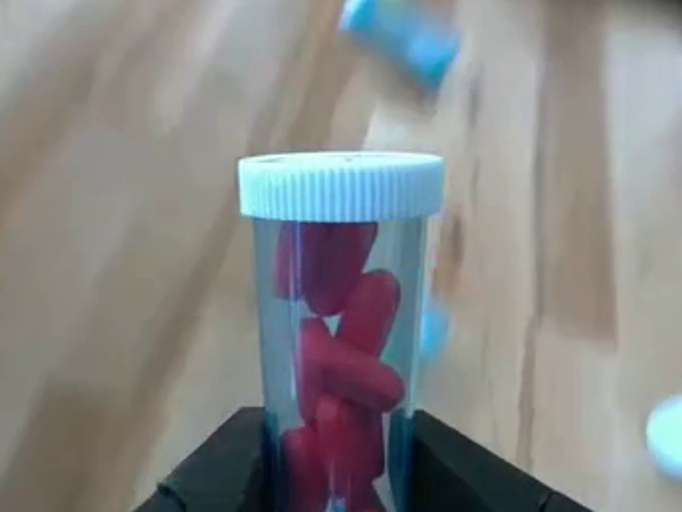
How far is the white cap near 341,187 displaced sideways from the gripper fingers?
left by 0.3 cm
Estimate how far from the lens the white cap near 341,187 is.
7.8 cm
